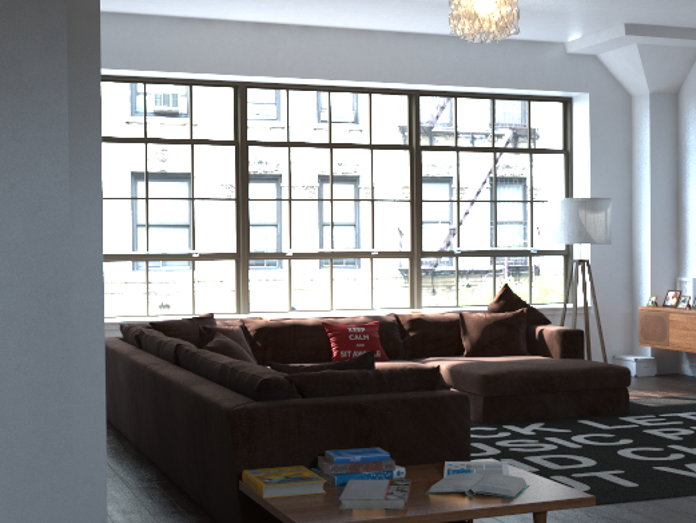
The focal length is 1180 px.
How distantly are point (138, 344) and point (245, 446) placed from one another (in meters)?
3.14

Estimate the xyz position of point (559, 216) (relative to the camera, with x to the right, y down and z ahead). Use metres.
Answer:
(1.80, -0.39, 10.03)

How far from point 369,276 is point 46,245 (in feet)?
22.0

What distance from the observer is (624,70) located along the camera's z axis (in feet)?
34.5

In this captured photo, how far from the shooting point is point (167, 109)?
9.78m

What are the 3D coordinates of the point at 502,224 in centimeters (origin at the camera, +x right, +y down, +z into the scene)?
(142, -34, 1075)

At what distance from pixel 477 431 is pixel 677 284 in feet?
12.8

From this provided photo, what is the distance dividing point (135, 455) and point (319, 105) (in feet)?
14.0

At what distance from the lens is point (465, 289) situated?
35.0 feet

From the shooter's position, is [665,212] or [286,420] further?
[665,212]

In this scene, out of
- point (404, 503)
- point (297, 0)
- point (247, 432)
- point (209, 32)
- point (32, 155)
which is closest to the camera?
point (32, 155)

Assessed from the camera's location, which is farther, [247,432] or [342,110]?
[342,110]

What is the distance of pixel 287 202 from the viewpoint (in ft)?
33.1

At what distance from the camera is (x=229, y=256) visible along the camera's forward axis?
32.5 ft

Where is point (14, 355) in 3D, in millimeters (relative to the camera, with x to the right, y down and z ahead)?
(-1024, 288, 3728)

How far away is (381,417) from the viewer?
16.0ft

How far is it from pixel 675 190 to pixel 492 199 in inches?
65.7

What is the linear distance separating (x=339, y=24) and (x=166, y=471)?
187 inches

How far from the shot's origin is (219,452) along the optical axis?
15.9 feet

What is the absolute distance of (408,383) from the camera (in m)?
5.14

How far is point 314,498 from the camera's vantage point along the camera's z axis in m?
4.30

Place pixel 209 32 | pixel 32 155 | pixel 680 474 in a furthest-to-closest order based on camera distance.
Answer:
pixel 209 32
pixel 680 474
pixel 32 155

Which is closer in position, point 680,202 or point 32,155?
point 32,155
